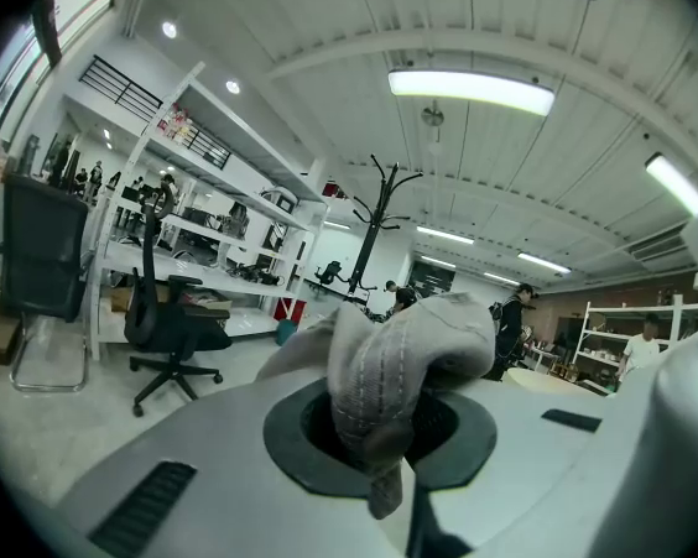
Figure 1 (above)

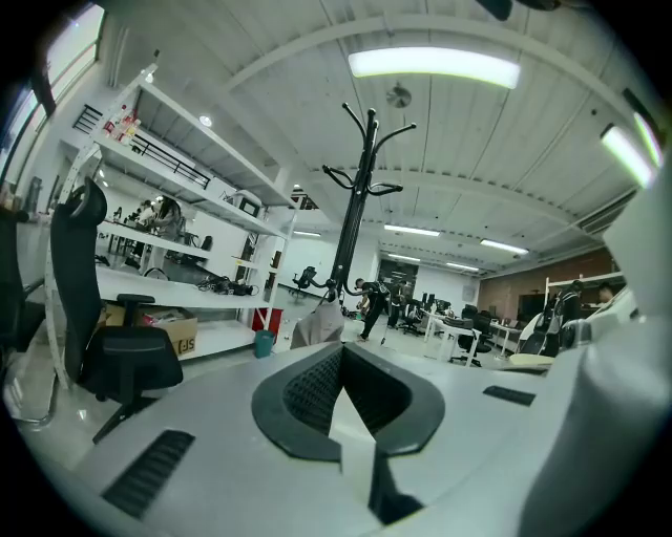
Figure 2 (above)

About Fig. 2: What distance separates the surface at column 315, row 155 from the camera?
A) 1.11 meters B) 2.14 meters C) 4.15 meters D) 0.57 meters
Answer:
B
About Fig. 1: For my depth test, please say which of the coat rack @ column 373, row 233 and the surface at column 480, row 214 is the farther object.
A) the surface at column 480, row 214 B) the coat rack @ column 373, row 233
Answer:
A
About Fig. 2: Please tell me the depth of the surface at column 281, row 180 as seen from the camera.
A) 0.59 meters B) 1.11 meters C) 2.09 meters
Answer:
C
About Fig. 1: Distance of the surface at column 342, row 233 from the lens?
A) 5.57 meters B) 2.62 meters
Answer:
A
